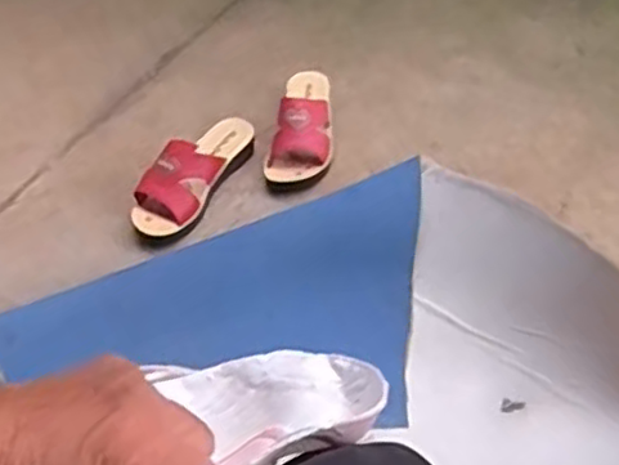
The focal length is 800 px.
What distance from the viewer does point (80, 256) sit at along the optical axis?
3.368 feet

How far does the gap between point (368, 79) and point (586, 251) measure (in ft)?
1.618

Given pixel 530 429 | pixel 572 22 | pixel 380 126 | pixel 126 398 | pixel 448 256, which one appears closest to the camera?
pixel 126 398

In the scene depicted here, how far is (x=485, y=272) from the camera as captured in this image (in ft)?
2.995

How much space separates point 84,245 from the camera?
40.84 inches

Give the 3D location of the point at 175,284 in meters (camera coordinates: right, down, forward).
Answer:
(-0.160, 0.062, 0.963)

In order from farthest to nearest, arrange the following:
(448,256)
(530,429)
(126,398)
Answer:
(448,256) > (530,429) > (126,398)

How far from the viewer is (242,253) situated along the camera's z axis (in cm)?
97.2

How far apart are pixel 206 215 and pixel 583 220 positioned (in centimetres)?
49.4

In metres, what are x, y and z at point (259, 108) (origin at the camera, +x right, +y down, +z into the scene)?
(-0.076, -0.188, 1.226)

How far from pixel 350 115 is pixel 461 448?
0.528m

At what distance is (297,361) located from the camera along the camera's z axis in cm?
54.3

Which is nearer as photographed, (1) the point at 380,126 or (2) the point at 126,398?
(2) the point at 126,398

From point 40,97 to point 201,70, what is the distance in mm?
244

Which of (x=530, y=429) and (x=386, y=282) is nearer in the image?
(x=530, y=429)

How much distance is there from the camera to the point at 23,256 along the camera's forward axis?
1047 millimetres

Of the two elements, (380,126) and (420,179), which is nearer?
(420,179)

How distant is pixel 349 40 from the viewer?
1.289 m

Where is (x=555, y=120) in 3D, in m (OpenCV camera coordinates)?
(0.356, -0.162, 1.144)

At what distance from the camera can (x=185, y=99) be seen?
1.225 m

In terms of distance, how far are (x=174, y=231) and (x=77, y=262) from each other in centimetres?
12.6

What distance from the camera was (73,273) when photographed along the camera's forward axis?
1.013m

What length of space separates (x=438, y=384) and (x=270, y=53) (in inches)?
25.09
